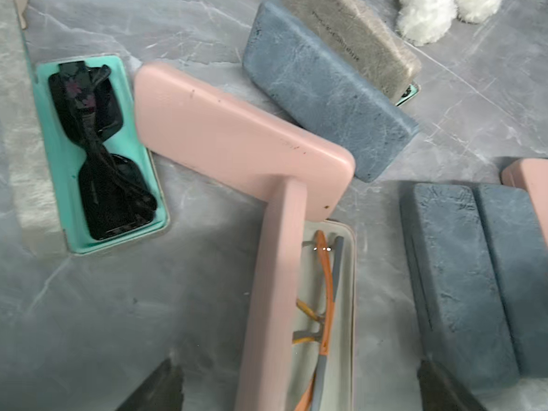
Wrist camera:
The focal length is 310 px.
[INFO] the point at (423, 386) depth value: 9.3 centimeters.
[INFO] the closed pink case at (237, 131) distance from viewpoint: 22.3 centimeters.
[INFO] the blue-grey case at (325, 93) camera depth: 25.5 centimeters.
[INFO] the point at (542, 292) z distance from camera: 25.5 centimeters.
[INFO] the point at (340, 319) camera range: 25.3 centimeters.
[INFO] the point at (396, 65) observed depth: 25.9 centimeters.
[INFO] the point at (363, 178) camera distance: 27.5 centimeters.
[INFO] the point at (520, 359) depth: 23.4 centimeters.
